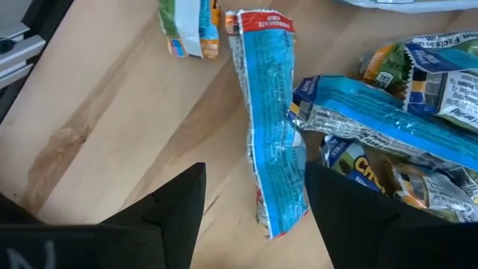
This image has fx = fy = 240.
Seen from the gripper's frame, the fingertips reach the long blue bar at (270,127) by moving 7 millimetres right, 14 millimetres up and 25 millimetres forward.
